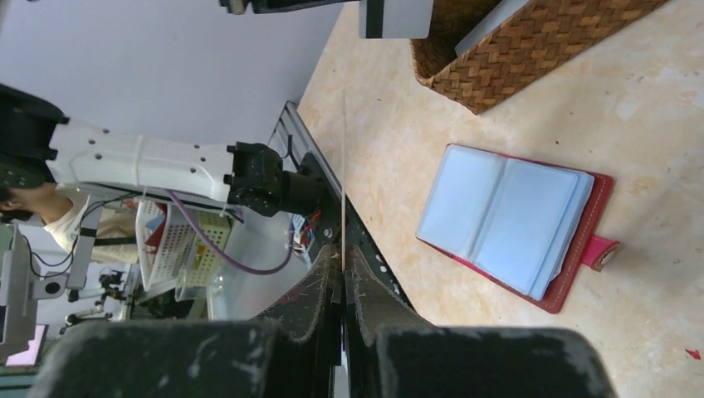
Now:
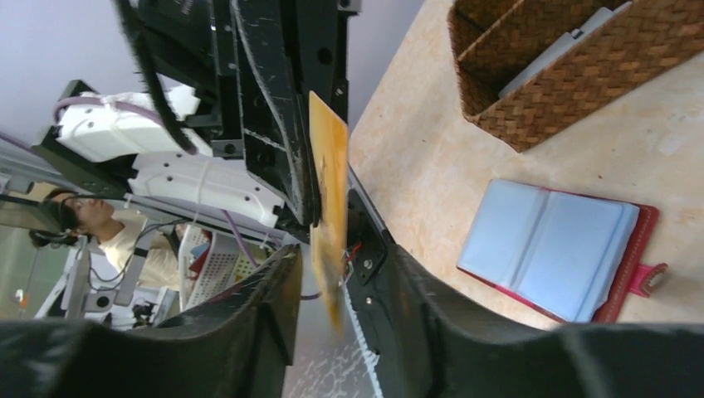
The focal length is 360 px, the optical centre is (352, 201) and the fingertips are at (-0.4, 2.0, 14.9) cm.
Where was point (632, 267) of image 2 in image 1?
[586, 238]
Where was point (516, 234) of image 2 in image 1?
[474, 203]
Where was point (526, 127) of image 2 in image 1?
[483, 88]
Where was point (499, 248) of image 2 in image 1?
[456, 218]
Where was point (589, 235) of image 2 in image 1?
[544, 206]
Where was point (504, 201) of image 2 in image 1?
[461, 169]
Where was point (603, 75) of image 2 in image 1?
[563, 30]
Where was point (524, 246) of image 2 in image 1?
[481, 216]
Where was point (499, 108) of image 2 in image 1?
[453, 69]
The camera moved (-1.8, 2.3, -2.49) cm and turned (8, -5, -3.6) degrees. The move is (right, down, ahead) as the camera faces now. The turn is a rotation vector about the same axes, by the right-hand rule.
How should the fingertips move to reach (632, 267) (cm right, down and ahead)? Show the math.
Match in image 1: (586, 238)
Lens distortion: small
Corrected for the turn = (586, 238) rotated by (-8, 5, 3.6) degrees = (636, 311)
Disparity in y = 311 - 267 = 44 px
Pixels from centre = 311 - 201 = 110 px
Depth = (focal length · move down - pixels from centre · move ahead) / disparity = (360 · 2.3 - 110 · (-2.49)) / 44 = (828 - (-273.9)) / 44 = 1101.9 / 44 = 25.0 cm
Right of the camera ≈ 19.8 cm
Down from the camera ≈ 4.7 cm
Offset = (right, down, depth) - fingertips = (19.8, 4.7, 25.0) - (-0.4, 2.0, 14.9) = (20.2, 2.7, 10.1) cm
Would closing now pinch that exact spot? no
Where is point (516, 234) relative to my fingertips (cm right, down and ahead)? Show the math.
Match in image 1: (474, 203)
Lens distortion: small
Corrected for the turn = (474, 203) rotated by (-8, 5, 3.6) degrees = (510, 264)
Disparity in y = 264 - 234 = 30 px
Pixels from centre = 264 - 201 = 63 px
Depth = (focal length · move down - pixels from centre · move ahead) / disparity = (360 · 2.3 - 63 · (-2.49)) / 30 = (828 - (-156.87)) / 30 = 984.87 / 30 = 32.8 cm
Right of the camera ≈ 15.1 cm
Down from the camera ≈ 3.0 cm
Offset = (right, down, depth) - fingertips = (15.1, 3.0, 32.8) - (-0.4, 2.0, 14.9) = (15.5, 1.0, 17.9) cm
Would closing now pinch that exact spot? no
